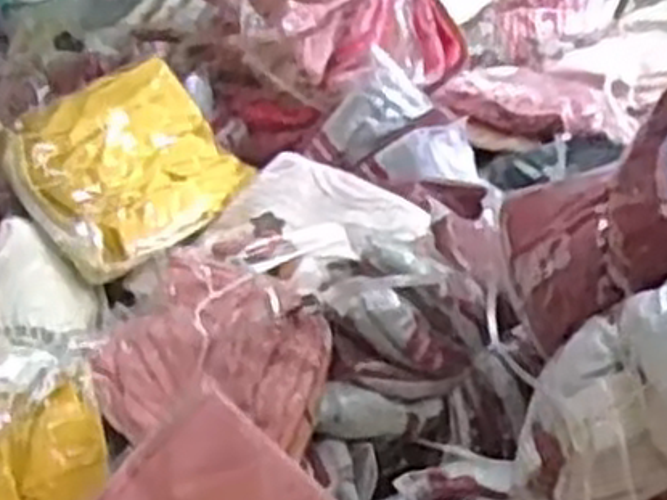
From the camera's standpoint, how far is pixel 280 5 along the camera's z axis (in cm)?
145.7

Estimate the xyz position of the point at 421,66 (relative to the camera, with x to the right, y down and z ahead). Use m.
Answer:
(0.105, -0.218, 1.455)

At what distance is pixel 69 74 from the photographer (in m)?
1.790

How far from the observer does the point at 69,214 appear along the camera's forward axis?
123.3cm

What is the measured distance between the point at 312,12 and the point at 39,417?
0.700m

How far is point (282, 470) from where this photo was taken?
0.934 m

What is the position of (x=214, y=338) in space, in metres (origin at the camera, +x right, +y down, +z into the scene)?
(-0.108, 0.080, 1.070)

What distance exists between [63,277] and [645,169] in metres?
0.596

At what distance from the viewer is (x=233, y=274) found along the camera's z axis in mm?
1147

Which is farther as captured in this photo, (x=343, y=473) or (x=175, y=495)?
(x=343, y=473)

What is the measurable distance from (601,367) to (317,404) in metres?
0.276

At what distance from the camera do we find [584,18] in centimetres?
230.4

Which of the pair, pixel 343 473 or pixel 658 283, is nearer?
pixel 658 283

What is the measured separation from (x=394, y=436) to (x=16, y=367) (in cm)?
33.0

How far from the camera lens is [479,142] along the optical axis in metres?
1.819

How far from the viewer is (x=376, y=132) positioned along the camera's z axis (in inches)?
52.83

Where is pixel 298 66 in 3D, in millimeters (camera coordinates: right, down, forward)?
(-43, -218, 1448)

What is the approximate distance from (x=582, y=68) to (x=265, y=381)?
3.870 feet

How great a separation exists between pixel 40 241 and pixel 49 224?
0.068 ft

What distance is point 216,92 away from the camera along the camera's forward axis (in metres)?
1.537
